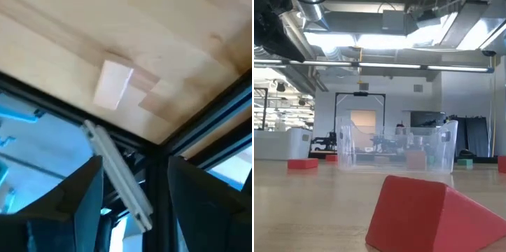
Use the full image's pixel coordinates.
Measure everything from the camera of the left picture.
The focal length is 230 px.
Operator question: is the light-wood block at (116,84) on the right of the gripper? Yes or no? No.
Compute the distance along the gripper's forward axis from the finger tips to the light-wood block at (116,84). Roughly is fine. ~6in.
